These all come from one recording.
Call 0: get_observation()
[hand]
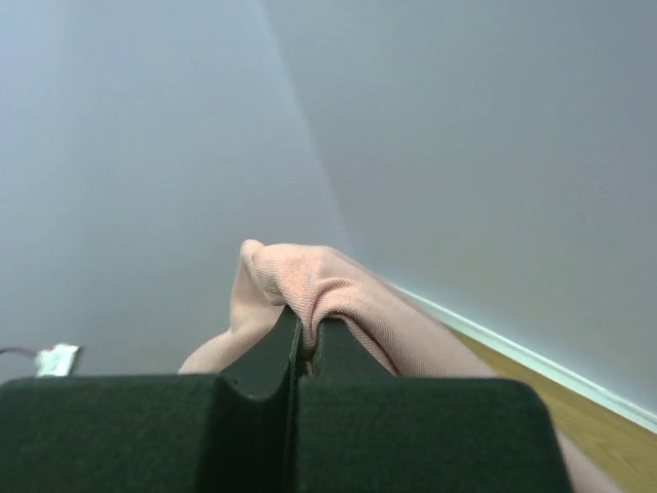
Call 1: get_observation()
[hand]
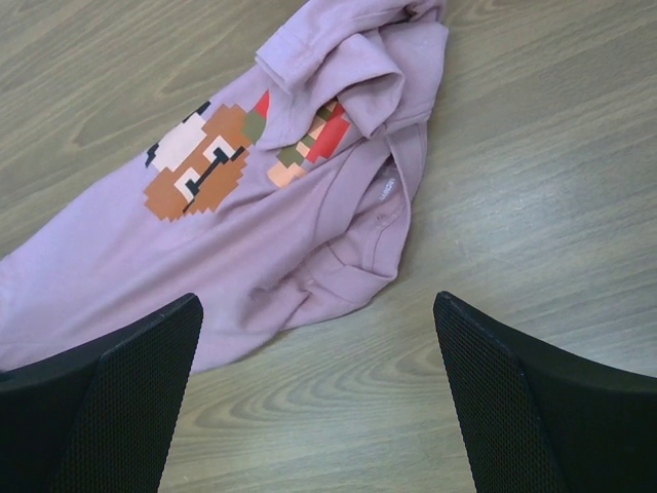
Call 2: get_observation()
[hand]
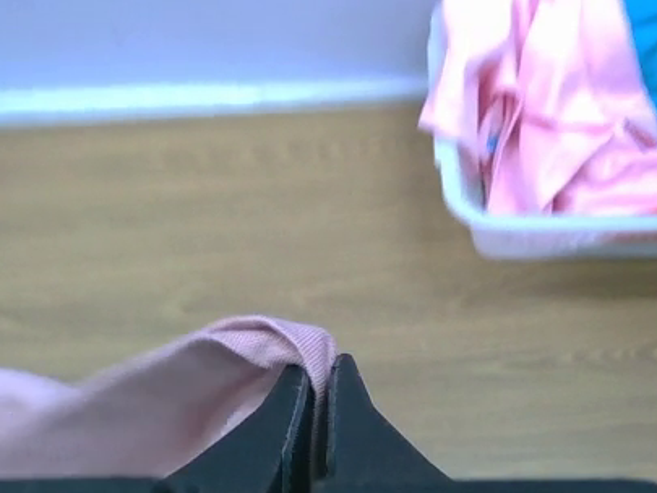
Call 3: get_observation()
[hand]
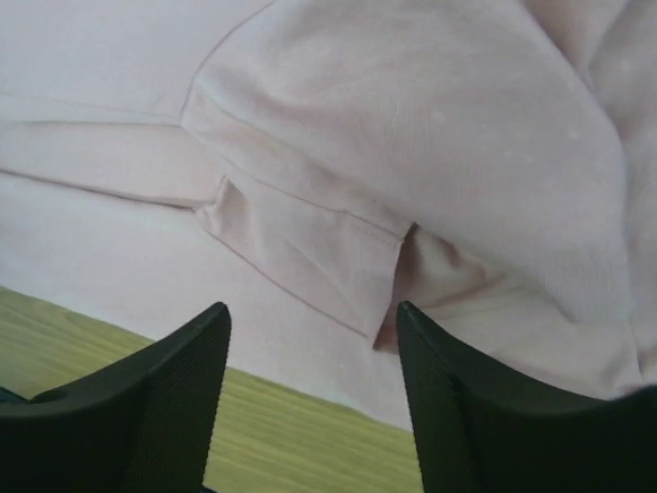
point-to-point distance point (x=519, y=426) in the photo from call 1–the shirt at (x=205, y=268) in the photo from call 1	25.4 centimetres
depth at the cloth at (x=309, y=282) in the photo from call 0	12.0 centimetres
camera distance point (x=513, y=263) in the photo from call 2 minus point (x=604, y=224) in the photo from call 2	10.6 centimetres
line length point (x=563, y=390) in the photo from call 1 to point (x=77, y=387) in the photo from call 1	8.9 centimetres
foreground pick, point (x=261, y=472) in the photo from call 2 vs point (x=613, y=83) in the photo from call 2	Point (x=261, y=472) in the photo from call 2
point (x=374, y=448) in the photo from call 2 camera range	8.9 centimetres
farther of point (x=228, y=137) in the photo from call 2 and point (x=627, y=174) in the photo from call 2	Point (x=228, y=137) in the photo from call 2
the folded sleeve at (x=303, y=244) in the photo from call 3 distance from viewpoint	21.8 centimetres
